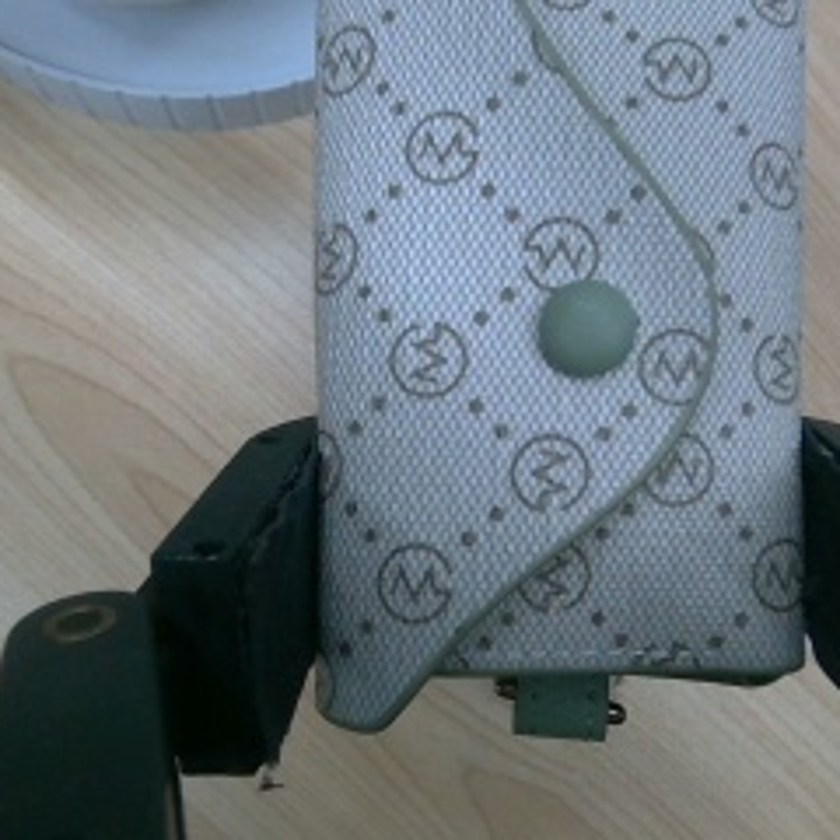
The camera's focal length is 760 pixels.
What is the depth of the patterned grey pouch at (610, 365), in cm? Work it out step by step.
Real size ~ 5.5 cm
Endpoints: (320, 365), (796, 365)
Apparent size = 796 - 320 = 476 px
Distance = focal length * real size / apparent size = 760 * 5.5 / 476 = 8.8 cm
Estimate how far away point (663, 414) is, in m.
0.08
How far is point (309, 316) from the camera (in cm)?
19.2
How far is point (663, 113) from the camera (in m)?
0.09
